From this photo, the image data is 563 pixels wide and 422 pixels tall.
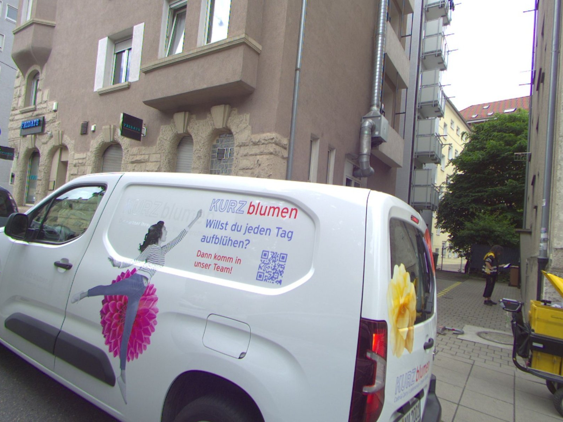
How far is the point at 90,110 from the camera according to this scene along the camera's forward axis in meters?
12.4

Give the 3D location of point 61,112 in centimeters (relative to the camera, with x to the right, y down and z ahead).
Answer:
(-828, -358, 1359)

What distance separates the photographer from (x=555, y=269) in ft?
15.2

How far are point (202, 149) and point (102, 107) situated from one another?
17.4 ft

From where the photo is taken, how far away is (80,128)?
12.7 m

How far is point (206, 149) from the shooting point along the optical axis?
898cm

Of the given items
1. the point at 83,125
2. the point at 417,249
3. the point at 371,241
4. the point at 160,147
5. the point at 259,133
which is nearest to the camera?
the point at 371,241

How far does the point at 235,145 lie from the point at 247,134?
44 centimetres

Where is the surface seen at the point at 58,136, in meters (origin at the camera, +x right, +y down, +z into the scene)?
(-8.25, -2.64, 13.31)

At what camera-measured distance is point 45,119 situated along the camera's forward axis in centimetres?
1420

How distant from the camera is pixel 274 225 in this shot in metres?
1.73

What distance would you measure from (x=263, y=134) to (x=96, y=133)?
7.18 meters

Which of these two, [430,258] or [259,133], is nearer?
[430,258]

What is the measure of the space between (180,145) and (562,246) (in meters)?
8.87

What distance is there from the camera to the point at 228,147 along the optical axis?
8.78 meters

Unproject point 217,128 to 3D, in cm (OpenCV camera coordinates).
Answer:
(-157, -196, 874)

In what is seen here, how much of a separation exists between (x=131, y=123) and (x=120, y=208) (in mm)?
8585

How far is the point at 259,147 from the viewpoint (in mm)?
7865

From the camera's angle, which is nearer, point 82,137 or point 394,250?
point 394,250

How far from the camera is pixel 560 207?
4711 mm

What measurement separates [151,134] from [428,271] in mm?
9817

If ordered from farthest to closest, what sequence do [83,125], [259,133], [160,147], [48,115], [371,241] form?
[48,115] > [83,125] > [160,147] > [259,133] > [371,241]

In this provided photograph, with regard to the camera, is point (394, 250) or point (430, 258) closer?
point (394, 250)
